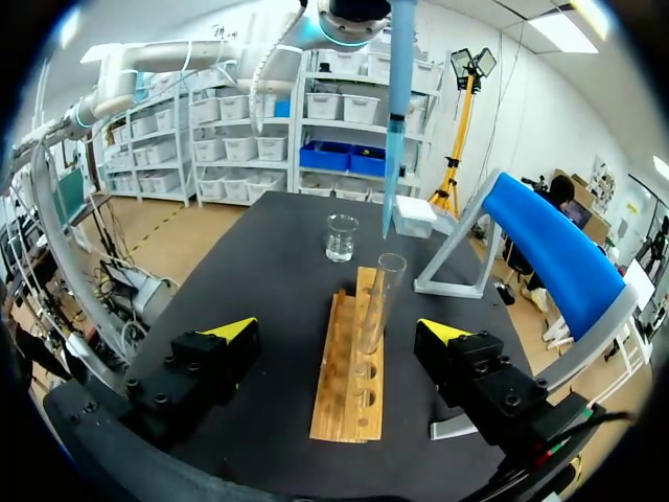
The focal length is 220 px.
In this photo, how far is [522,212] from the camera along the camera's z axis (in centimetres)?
20.3

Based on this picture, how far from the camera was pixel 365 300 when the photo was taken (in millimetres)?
279

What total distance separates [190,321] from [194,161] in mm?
2269

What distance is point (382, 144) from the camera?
2.140 meters

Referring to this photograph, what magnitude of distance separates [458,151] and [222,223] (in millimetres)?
2234

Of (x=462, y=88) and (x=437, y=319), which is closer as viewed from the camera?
(x=437, y=319)

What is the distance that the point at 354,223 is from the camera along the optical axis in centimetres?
45.4

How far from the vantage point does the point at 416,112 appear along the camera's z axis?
1444 mm

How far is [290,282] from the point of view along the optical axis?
0.406 m

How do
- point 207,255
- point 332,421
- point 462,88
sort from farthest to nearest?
point 462,88, point 207,255, point 332,421

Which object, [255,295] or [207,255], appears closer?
[255,295]

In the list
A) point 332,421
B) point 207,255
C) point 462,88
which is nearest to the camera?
point 332,421

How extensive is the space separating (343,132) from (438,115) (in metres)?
1.010

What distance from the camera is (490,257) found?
13.85 inches

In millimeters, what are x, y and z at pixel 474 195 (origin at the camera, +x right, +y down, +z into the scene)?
(1581, -574, 2194)

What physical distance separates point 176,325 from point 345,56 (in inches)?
78.33

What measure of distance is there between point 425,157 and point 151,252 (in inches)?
110.31

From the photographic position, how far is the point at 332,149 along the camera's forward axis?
203.6cm

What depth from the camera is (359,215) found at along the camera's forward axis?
659mm

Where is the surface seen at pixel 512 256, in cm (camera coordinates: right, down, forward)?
(128.3, 9.3, 125.7)

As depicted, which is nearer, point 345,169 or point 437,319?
point 437,319

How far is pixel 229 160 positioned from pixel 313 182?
90.0 centimetres

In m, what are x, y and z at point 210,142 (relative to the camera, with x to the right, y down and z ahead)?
(-1.260, -0.995, 1.736)
